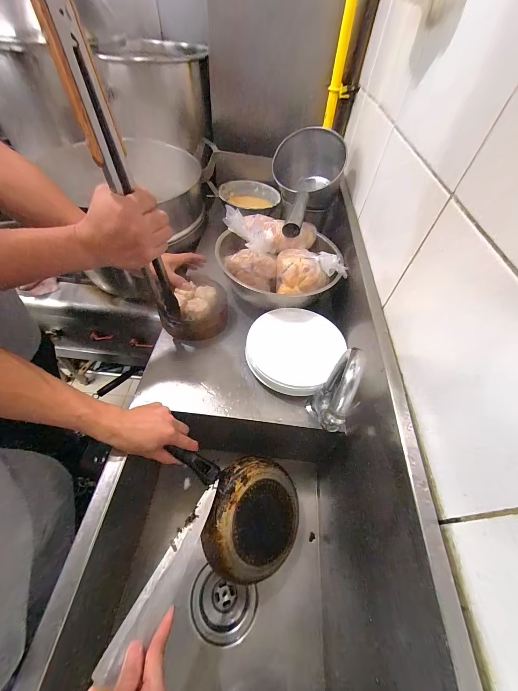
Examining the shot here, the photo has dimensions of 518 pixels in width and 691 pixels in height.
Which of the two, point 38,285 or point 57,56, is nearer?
point 57,56

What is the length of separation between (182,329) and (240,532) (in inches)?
14.61

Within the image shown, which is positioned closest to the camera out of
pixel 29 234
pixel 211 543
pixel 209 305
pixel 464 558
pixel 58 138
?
pixel 464 558

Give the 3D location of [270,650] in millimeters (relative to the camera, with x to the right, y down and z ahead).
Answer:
(19, 513, 447)

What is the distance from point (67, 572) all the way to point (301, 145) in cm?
97.2

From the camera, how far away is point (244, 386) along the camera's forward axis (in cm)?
50.0

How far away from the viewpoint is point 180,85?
661 millimetres

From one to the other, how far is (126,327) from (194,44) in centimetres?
86.8

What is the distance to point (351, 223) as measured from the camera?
0.697m

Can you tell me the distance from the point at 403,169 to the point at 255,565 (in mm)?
761

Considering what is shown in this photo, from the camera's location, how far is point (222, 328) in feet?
1.816

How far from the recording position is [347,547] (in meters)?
0.504

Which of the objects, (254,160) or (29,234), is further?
(254,160)

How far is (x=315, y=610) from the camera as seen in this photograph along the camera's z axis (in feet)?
1.515

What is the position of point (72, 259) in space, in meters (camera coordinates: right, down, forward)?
(-0.244, -0.112, 0.347)

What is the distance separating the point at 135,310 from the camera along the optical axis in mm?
802

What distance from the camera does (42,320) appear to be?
2.812ft

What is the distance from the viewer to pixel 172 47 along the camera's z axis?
805mm

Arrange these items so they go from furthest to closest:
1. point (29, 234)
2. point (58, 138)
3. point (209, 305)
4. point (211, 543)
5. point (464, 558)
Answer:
point (58, 138) > point (209, 305) > point (211, 543) > point (29, 234) > point (464, 558)

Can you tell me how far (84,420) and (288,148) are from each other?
0.810m

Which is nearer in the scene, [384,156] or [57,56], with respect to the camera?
[57,56]

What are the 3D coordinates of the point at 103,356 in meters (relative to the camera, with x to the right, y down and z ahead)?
(-0.597, 0.041, 1.018)

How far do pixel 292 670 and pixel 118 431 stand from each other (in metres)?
0.468
